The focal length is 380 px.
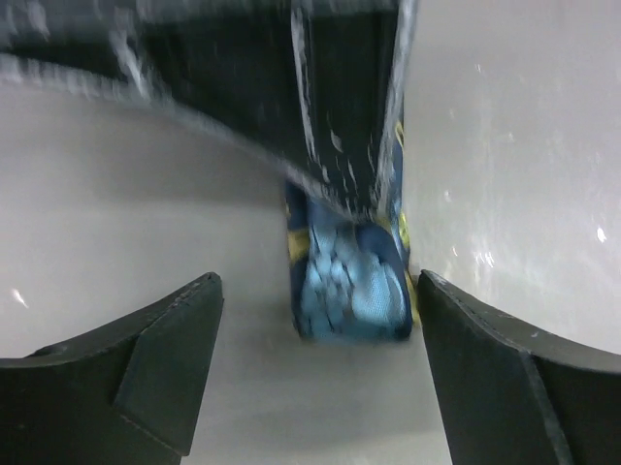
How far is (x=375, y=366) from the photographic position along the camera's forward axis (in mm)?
153

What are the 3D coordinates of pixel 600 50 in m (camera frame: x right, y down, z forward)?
(0.113, -0.072, 0.149)

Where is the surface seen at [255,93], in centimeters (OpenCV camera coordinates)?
(-1.6, -3.7, 10.1)

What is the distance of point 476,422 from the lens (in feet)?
0.30

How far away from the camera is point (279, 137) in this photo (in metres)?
0.11

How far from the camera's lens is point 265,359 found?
6.08 inches

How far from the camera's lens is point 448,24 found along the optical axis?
150mm

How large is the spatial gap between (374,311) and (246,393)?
7.2 cm

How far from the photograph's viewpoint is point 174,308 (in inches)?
4.14

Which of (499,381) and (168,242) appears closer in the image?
(499,381)

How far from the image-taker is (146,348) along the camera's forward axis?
0.283ft

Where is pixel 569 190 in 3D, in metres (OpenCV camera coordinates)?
(0.101, -0.017, 0.150)

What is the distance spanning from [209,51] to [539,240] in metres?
0.14

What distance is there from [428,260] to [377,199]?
4.1cm

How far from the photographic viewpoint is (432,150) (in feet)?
0.50

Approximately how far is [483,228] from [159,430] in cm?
13.1

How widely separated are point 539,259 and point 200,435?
15.6cm

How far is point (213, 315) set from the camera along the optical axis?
13.8 cm

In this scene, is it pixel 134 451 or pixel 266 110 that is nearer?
pixel 134 451

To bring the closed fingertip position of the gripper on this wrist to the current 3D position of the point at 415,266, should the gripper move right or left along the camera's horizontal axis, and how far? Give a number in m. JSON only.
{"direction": "right", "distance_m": 0.039}

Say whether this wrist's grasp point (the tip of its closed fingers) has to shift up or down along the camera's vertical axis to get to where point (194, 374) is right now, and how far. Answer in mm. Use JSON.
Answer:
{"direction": "down", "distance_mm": 25}

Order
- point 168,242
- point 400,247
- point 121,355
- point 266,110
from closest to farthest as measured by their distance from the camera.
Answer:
point 121,355, point 266,110, point 400,247, point 168,242

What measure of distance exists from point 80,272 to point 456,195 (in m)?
0.16

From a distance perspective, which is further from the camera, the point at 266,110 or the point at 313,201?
the point at 313,201

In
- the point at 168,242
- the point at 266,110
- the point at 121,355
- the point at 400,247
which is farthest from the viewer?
the point at 168,242

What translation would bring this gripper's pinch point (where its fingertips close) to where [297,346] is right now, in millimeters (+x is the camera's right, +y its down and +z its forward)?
(-8, 27, 5)

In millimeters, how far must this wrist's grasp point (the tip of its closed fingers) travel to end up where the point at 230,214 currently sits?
45
